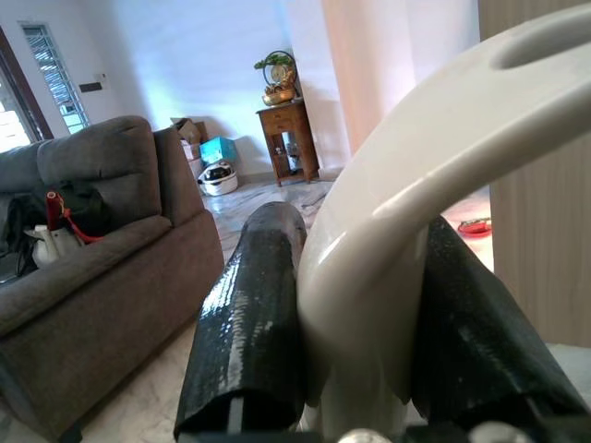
camera range to the surface at (355, 387) (centimeters) = 6.4
depth of the surface at (30, 305) (centimeters) = 93.6
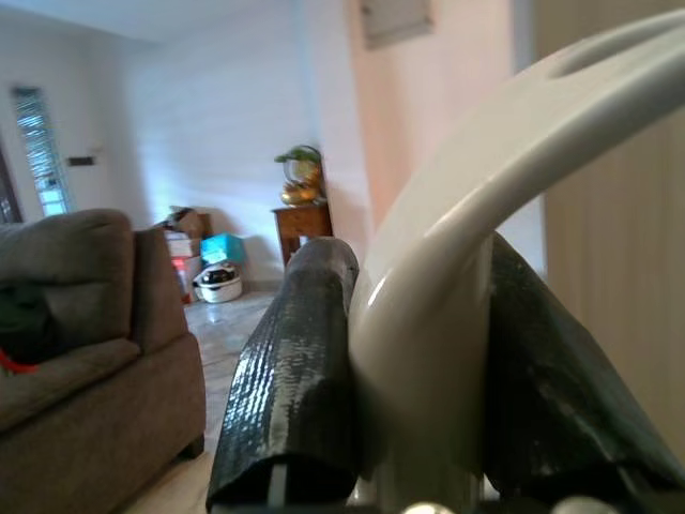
camera range to the surface at (368, 315) (centimeters) = 6.1
depth of the surface at (606, 95) (centimeters) = 6.7
